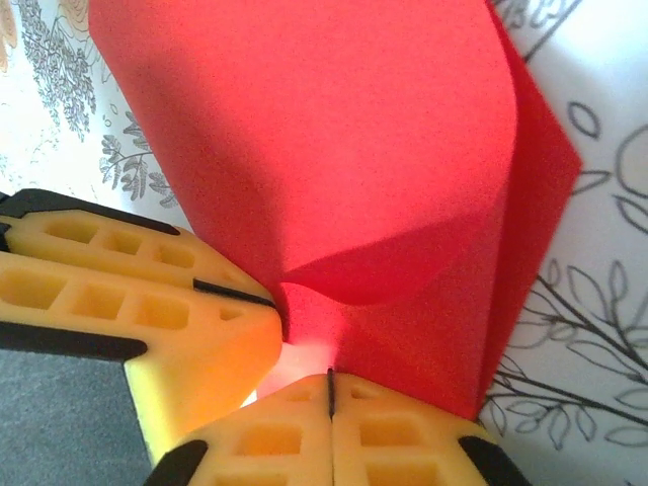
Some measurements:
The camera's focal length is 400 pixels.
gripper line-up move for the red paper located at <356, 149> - 0.4 centimetres right; 5.7 centimetres up
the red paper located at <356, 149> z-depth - 6.9 centimetres
